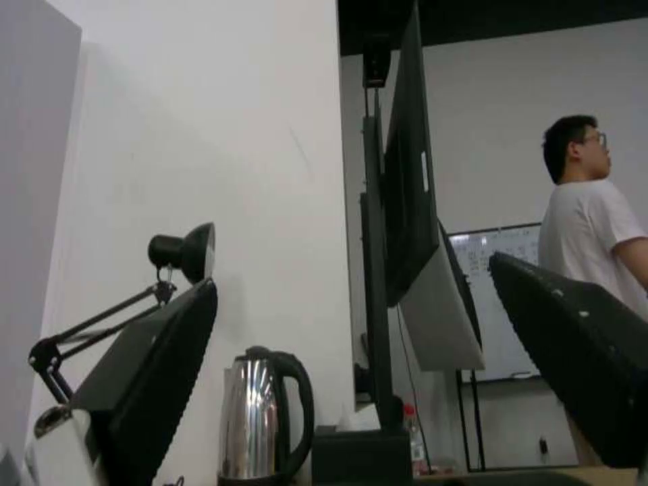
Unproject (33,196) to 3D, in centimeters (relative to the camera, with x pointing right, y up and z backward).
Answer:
(-79.6, 10.3, -88.3)

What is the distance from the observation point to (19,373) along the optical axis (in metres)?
0.857

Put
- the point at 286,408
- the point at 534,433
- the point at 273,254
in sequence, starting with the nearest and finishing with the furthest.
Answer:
the point at 286,408 < the point at 273,254 < the point at 534,433

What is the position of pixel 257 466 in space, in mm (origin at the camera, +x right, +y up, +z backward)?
(-137, -337, -666)

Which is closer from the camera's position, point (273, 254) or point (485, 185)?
point (273, 254)

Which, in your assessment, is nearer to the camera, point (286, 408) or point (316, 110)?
point (286, 408)

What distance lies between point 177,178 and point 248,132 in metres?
0.225

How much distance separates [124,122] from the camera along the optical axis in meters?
0.966

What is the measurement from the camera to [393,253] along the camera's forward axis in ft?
3.512

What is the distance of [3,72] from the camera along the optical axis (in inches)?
32.50

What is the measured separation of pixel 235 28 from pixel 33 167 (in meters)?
0.628

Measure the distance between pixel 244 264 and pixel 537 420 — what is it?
270.3 cm

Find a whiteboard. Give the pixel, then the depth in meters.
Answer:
[496,331], 2.590 meters

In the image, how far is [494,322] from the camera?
102.13 inches

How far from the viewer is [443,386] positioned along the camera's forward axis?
261.9 cm

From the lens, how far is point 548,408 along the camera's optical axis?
2.562 m

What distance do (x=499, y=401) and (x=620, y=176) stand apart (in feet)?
5.379

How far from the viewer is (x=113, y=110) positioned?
3.199 ft
